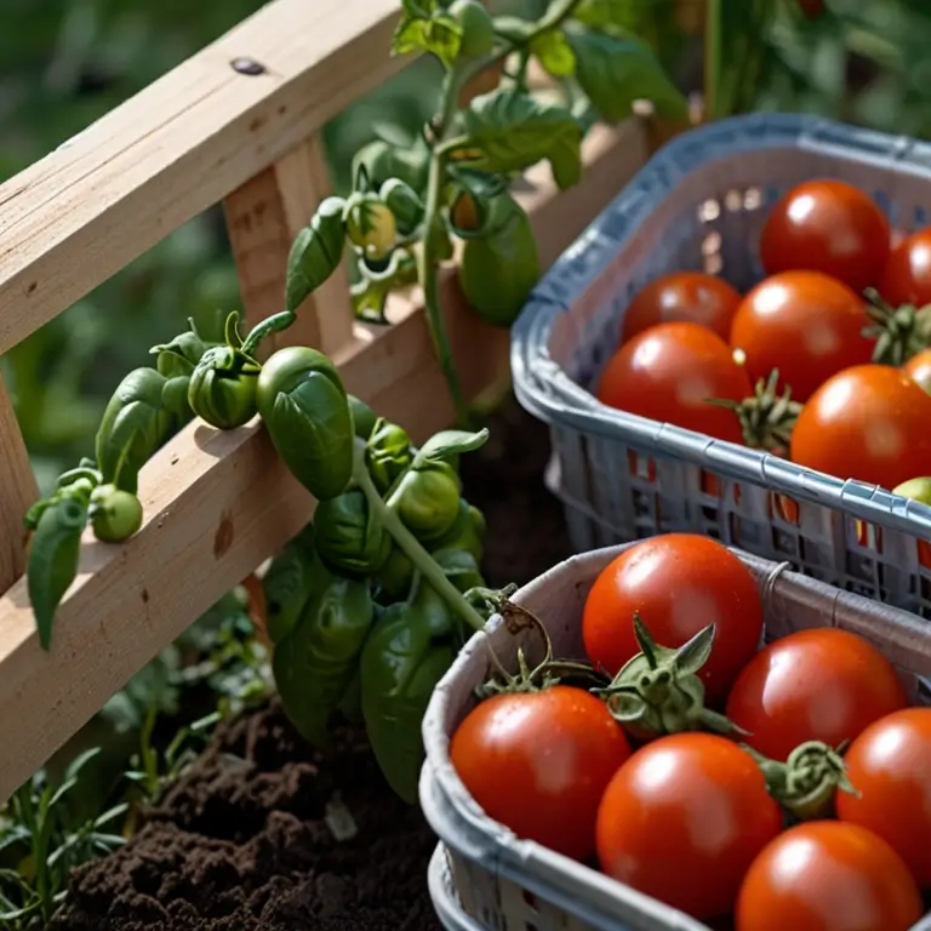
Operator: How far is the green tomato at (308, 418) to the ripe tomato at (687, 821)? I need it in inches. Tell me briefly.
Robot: It's about 9.0in.
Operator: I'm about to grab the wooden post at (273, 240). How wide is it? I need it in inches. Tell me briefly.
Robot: Approximately 1.9in.
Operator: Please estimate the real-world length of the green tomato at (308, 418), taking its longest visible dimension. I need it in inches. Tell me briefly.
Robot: That's around 2.5in.
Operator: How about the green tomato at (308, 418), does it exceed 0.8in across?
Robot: yep
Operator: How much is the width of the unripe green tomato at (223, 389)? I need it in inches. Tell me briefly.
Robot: Somewhere near 1.1in.
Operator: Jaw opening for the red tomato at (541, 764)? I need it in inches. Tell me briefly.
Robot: 2.3in wide.
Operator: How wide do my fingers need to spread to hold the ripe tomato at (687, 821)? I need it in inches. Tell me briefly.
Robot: I'd say 2.4in.
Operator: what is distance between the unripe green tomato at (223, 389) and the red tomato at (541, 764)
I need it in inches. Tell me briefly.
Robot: roughly 8.2in
